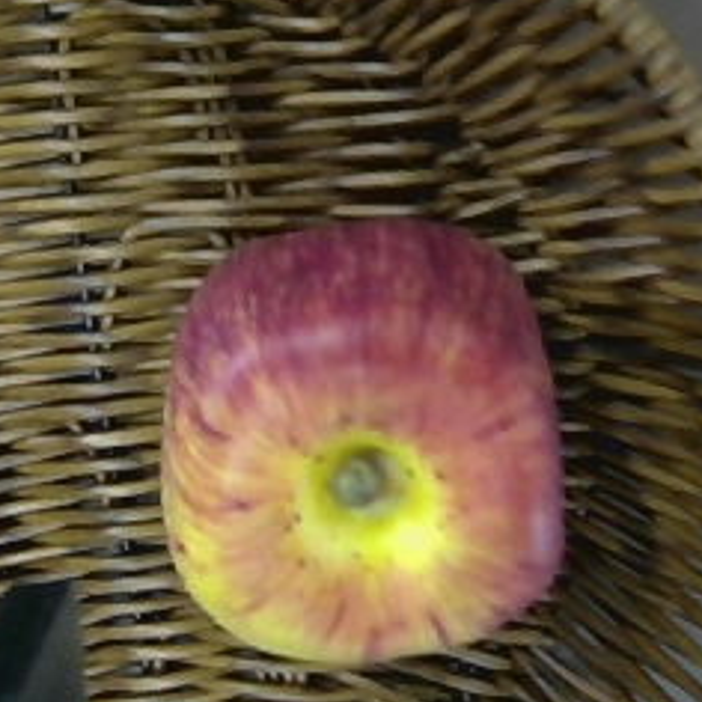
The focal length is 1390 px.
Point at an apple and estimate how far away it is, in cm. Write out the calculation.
Position in the image: (361, 468)
Edges: (343, 224), (374, 660)
Apparent size = sqrt((374 - 343)^2 + (660 - 224)^2) = 437 px
Actual size ≈ 7.0 cm
Distance from the camera = focal length * actual size / apparent size = 1390 * 7.0 / 437 = 22.3 cm
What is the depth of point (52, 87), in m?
0.270
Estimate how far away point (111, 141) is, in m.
0.271
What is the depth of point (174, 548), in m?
0.227
